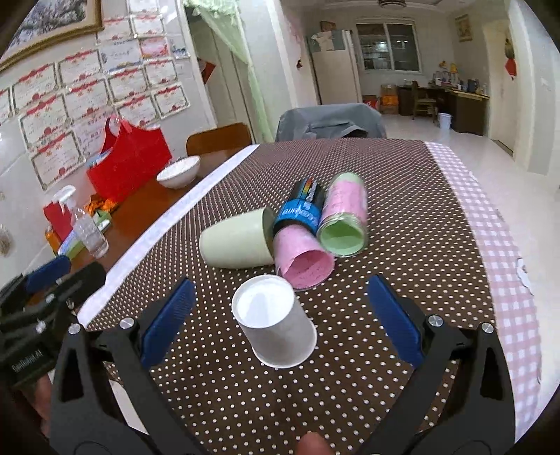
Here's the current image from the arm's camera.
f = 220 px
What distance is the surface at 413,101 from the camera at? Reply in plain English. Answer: Roughly 337.9 cm.
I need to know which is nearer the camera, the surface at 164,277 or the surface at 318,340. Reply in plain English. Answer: It's the surface at 318,340.
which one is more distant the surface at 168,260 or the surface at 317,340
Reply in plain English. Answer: The surface at 168,260 sits farther back.
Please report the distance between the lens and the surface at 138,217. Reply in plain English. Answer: 54.6 cm from the camera.
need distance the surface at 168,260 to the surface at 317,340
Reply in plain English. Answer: It comes to 29.3 cm.
